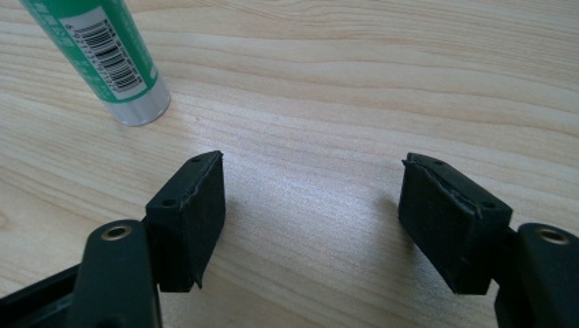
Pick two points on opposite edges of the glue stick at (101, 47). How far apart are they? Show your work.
Physical size ≈ 2.4 cm
Opposite edges: (76, 69), (133, 22)
Size in pixels = sqrt((133 - 76)^2 + (69 - 22)^2) = 74 px
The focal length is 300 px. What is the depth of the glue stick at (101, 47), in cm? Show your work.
Distance = focal length * physical size / size in pixels = 300 * 2.4 / 74 = 9.7 cm
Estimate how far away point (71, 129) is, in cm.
12.3
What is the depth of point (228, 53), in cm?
14.5
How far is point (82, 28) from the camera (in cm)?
8.5
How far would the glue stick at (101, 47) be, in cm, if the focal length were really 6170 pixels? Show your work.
Distance = focal length * physical size / size in pixels = 6170 * 2.4 / 74 = 200.1 cm
